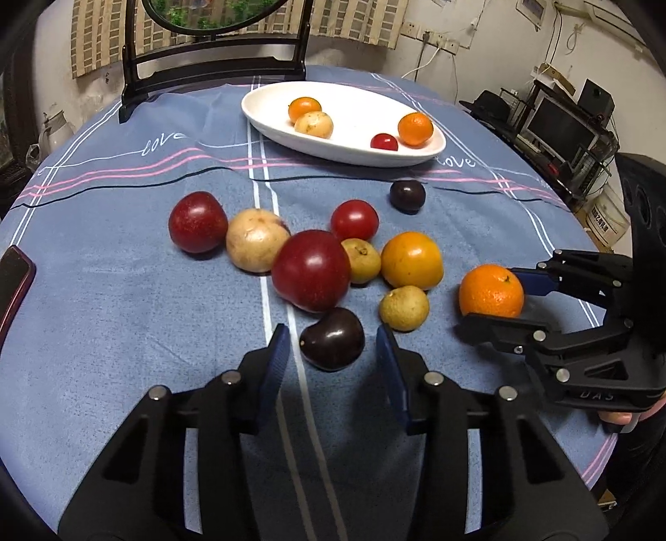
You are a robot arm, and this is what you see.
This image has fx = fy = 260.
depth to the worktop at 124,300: 11.6 cm
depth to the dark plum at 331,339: 11.0 cm
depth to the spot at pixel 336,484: 8.2 cm
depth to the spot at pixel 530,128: 102.7 cm
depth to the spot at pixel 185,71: 31.6 cm
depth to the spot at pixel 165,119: 26.4 cm
